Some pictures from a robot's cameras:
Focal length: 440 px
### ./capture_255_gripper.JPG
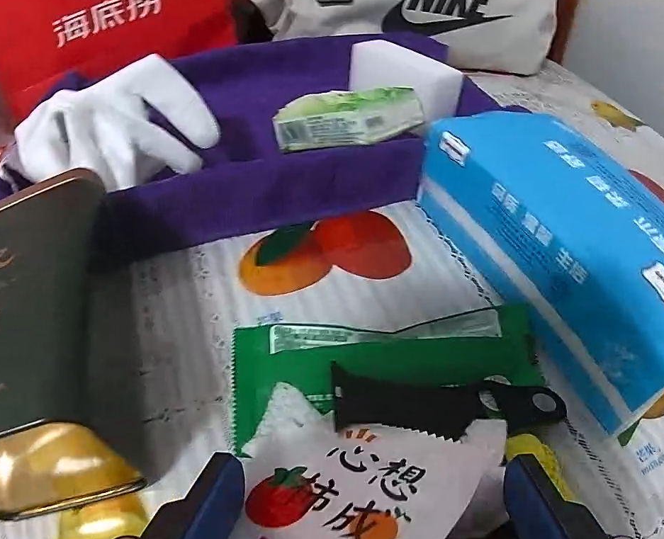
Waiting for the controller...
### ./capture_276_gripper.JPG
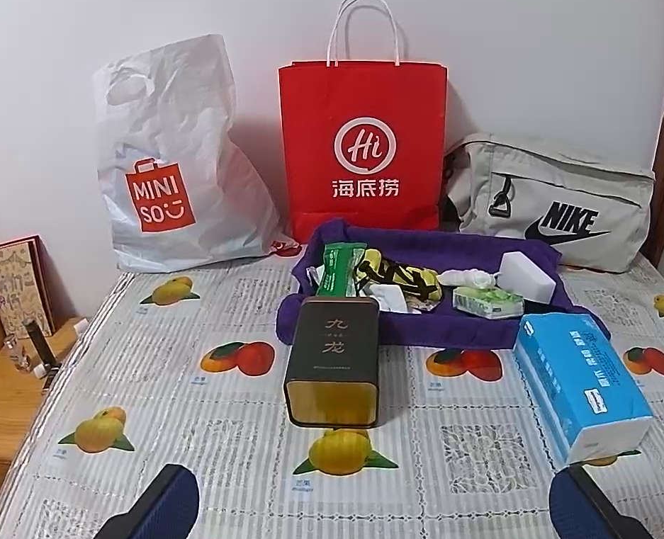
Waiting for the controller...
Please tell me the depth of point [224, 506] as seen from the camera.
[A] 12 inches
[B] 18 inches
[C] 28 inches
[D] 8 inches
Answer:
[A] 12 inches
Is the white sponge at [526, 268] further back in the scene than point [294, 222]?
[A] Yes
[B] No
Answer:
[B] No
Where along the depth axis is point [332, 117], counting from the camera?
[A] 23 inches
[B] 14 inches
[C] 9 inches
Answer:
[A] 23 inches
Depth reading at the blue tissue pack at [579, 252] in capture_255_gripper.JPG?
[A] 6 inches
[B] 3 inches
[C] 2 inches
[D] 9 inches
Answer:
[A] 6 inches
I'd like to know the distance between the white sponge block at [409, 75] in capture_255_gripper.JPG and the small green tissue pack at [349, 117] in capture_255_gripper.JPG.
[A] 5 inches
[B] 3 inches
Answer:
[B] 3 inches
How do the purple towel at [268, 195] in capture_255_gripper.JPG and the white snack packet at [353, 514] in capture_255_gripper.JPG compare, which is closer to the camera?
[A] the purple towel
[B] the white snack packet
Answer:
[B] the white snack packet
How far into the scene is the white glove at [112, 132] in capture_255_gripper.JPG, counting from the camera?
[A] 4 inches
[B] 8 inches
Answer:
[B] 8 inches
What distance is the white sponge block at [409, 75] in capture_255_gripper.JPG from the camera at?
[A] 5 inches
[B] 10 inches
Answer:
[B] 10 inches
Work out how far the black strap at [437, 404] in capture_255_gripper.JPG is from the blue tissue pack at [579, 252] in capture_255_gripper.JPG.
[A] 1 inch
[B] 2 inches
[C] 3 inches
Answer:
[C] 3 inches
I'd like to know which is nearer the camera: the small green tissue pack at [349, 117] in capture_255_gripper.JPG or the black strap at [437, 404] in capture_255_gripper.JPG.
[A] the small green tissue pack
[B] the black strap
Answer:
[B] the black strap
